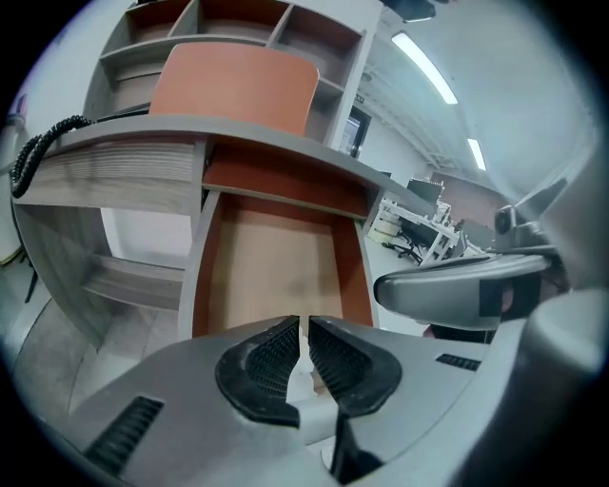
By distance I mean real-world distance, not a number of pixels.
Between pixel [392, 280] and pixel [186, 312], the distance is 145 mm.
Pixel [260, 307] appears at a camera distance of 156 mm.
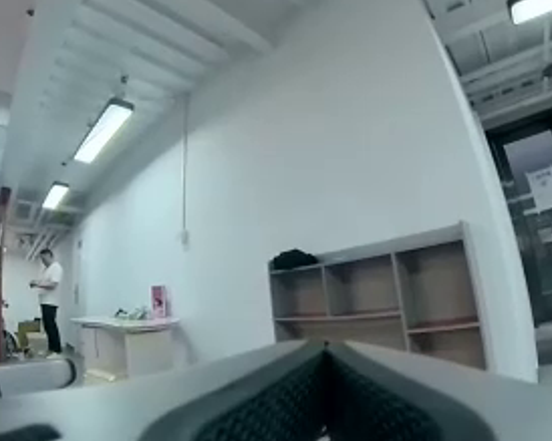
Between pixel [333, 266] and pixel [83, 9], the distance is 2123 mm.
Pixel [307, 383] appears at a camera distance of 97 mm.
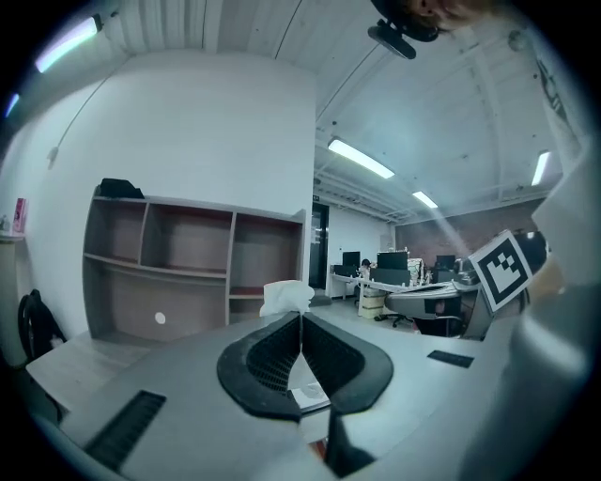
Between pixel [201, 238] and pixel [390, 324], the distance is 2927 mm.
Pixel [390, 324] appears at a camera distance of 2018 mm.
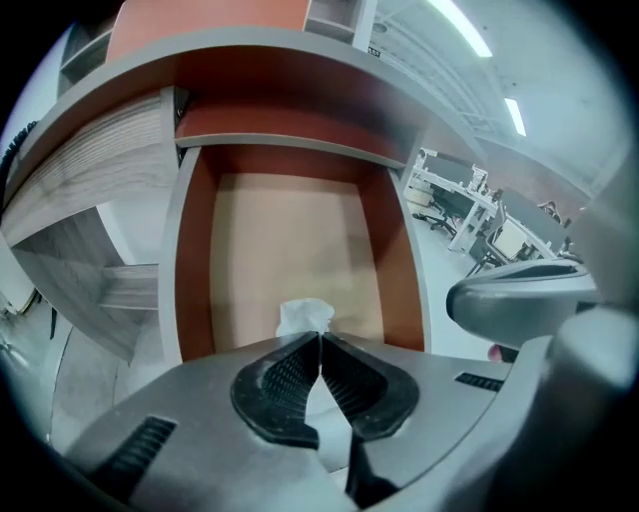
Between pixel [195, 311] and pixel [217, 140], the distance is 123 mm.
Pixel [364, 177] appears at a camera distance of 180 mm.
